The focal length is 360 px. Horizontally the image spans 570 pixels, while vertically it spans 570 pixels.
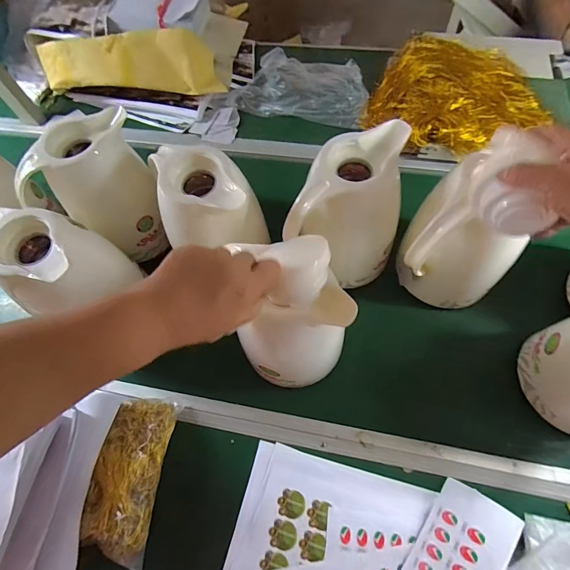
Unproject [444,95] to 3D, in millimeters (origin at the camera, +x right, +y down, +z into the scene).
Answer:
(315, -375, 717)

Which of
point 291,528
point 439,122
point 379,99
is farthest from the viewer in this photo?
point 379,99

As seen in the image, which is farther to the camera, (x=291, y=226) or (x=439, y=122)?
(x=439, y=122)

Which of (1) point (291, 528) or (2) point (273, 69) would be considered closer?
(1) point (291, 528)

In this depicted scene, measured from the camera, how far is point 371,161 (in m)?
0.48

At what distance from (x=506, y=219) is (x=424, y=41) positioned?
0.68 m

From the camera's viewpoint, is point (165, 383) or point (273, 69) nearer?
point (165, 383)

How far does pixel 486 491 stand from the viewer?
0.50m

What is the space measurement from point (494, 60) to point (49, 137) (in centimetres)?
88.7

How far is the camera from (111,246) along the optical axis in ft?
1.80

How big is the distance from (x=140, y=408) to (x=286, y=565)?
290mm

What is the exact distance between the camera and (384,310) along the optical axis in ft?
2.03

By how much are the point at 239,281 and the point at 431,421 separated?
0.45 metres

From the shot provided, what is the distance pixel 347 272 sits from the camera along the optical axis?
1.917ft

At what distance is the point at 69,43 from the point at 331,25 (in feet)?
6.21

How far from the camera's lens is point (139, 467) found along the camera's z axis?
1.591 feet

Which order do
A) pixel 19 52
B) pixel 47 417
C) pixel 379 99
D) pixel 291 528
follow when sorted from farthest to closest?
1. pixel 19 52
2. pixel 379 99
3. pixel 291 528
4. pixel 47 417

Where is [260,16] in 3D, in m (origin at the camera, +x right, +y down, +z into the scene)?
(-0.130, -1.445, 1.955)

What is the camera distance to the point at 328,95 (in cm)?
79.6

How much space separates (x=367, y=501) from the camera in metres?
0.50

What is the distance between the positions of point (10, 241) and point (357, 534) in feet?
1.96

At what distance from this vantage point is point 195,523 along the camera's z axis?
1.676 feet

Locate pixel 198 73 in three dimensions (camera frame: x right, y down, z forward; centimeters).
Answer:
(-18.4, -44.7, 76.5)
